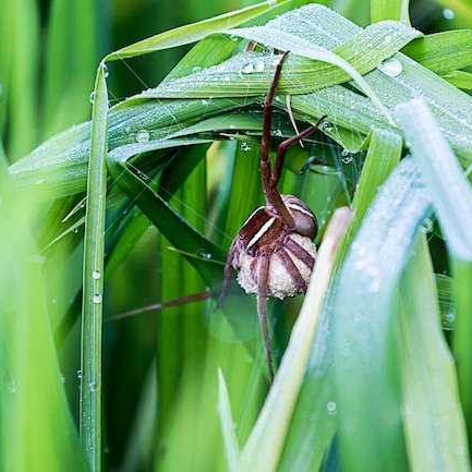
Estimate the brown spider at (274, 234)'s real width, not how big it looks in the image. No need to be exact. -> about 0.01 m
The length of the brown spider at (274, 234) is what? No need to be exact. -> about 0.05 m
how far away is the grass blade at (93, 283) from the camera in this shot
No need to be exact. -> about 0.13 m
